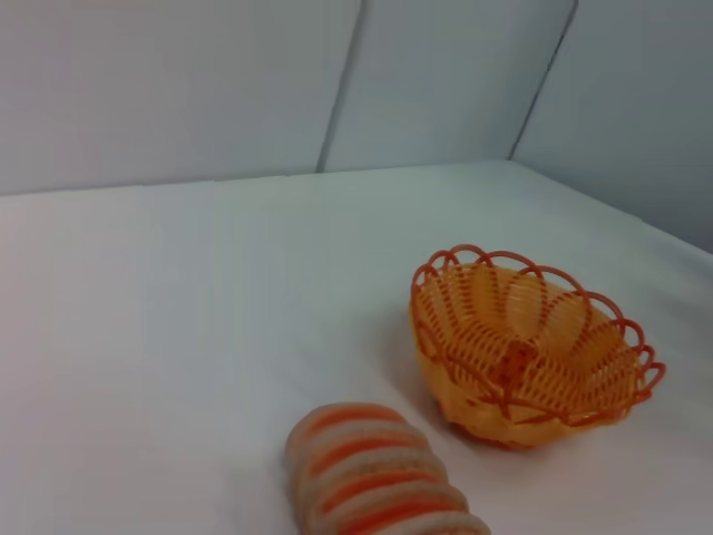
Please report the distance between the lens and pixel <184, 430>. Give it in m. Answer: 0.284 meters
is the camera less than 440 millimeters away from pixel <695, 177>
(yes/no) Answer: no
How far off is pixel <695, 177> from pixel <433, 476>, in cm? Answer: 72.4 centimeters
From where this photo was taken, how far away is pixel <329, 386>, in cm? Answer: 34.2 centimeters
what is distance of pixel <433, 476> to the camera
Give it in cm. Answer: 24.9 centimeters
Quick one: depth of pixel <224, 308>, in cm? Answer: 37.8 centimeters
